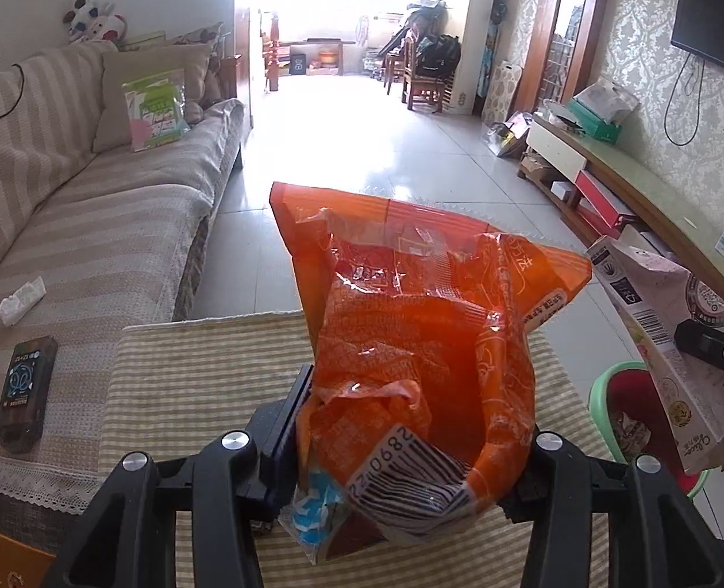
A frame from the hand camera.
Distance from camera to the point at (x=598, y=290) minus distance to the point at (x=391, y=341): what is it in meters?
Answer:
About 1.07 m.
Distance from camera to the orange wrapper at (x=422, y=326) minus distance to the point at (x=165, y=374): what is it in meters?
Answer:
About -0.26 m.
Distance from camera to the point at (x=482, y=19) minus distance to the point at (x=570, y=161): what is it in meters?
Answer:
About 0.73 m.
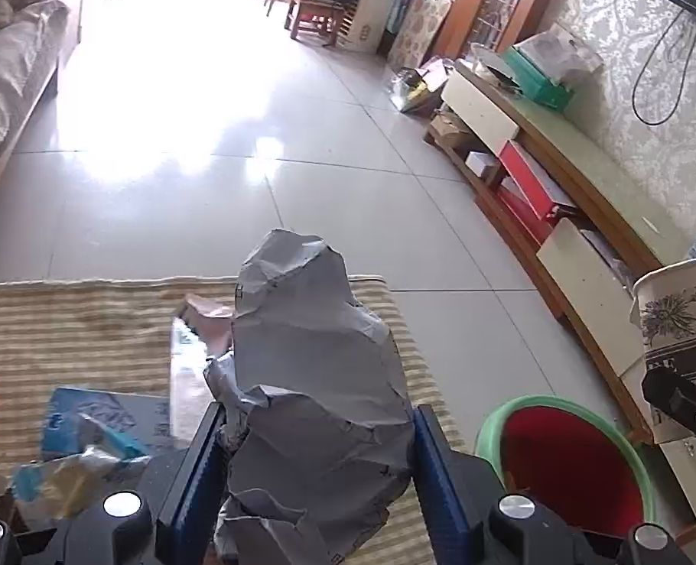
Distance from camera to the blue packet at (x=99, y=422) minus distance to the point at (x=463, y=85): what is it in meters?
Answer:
About -1.48 m.
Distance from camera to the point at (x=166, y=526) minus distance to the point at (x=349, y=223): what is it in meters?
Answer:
About -1.29 m.
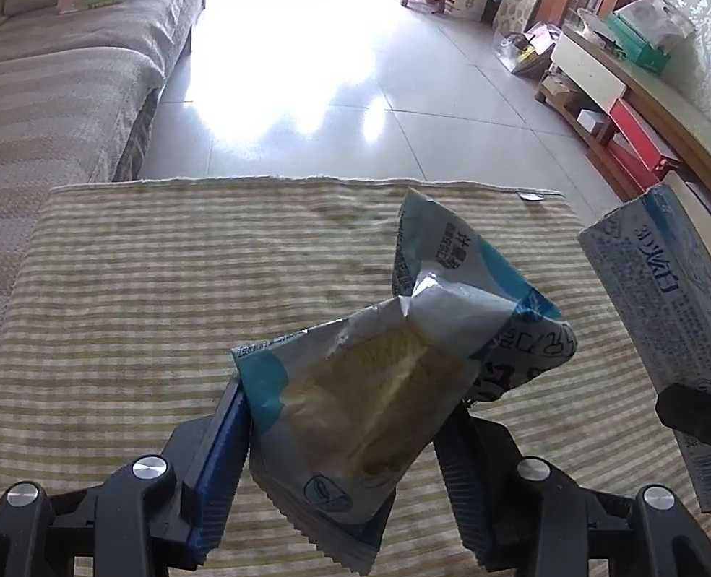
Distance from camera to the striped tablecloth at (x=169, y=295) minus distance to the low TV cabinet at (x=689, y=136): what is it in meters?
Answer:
About -0.74 m.
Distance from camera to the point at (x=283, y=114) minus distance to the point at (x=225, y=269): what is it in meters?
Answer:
About 0.99 m.
